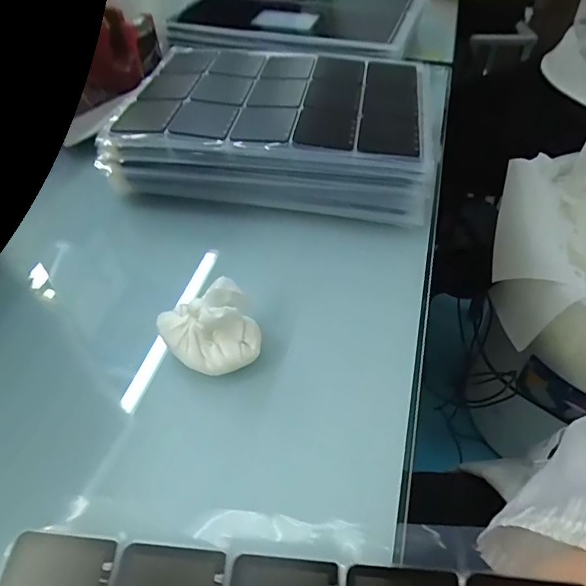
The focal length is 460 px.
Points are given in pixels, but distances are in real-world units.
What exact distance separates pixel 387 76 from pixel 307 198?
0.556ft

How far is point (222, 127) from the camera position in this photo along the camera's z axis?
0.40 m

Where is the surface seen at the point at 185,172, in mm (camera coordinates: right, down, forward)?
(-92, -103, 397)

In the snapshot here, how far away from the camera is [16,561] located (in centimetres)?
21.8

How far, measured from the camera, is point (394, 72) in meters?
0.47

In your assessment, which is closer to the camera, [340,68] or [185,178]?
[185,178]

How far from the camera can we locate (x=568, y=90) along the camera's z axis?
3.373ft

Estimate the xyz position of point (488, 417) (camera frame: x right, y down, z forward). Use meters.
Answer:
(0.411, 0.263, 0.975)

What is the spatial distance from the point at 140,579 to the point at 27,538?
61 mm

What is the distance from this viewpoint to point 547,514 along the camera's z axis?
0.25 m

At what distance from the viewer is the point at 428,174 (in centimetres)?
36.0

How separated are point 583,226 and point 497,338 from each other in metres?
0.26

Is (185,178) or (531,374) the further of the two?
(531,374)

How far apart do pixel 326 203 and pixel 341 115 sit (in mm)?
87

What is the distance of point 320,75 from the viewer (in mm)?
454

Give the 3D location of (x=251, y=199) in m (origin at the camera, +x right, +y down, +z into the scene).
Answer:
(-0.036, -0.081, 0.400)

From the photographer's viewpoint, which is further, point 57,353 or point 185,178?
point 57,353

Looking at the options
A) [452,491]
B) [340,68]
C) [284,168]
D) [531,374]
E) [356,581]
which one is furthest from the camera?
[531,374]

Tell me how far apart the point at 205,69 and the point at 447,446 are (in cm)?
78.1

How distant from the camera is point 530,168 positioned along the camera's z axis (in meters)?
0.82

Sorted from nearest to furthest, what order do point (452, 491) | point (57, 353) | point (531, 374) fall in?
point (452, 491) < point (57, 353) < point (531, 374)

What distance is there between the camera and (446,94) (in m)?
0.59

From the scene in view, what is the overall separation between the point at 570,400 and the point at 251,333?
677 mm
